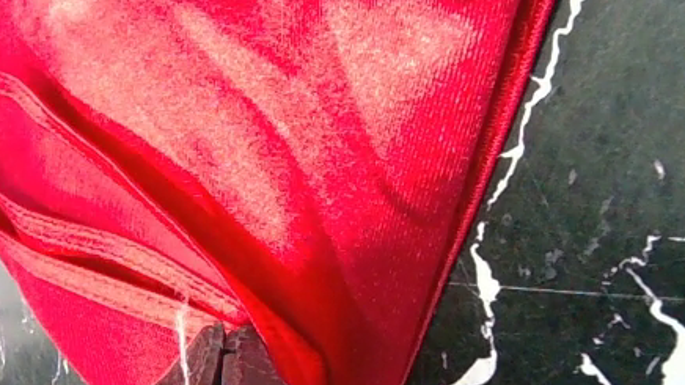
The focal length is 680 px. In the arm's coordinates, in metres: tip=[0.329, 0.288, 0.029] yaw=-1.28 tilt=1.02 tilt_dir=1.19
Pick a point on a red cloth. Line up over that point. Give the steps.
Red cloth: at (208, 124)
Spot straight below the gripper: (253, 331)
Error right in the picture ≈ -0.014 m
Error up in the picture ≈ 0.045 m
Picture right, in the arm's axes = (cos(yaw), sin(yaw)) = (cos(-1.28), sin(-1.28)) = (0.287, -0.958)
Picture up, in the arm's axes = (-sin(yaw), cos(yaw)) = (0.958, 0.287)
Move = error right × picture right + error up × picture up = -0.014 × (0.287, -0.958) + 0.045 × (0.958, 0.287) = (0.039, 0.026) m
Goal = tip + move = (0.329, 0.288) + (0.039, 0.026) = (0.368, 0.314) m
Length of the move = √(0.039² + 0.026²) = 0.047 m
Lined up before moving (within 0.02 m)? 0.047 ≥ 0.02, so no
